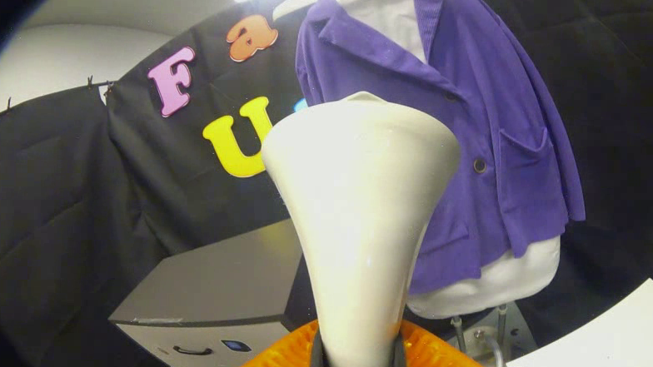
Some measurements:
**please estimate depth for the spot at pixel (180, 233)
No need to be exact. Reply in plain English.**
About 89 centimeters.

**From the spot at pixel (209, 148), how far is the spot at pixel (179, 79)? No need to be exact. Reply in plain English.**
Just about 31 centimeters.

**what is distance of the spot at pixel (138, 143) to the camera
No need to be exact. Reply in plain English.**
Looks like 80 centimeters.

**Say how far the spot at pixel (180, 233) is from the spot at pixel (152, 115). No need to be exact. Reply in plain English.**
It's about 50 centimeters.

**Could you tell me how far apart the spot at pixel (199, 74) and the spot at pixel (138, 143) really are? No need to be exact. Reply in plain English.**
Just about 35 centimeters.

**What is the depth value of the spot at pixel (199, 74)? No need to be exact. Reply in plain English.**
Roughly 76 centimeters from the viewpoint.

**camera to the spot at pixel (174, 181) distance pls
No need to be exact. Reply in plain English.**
I'd say 85 centimeters.

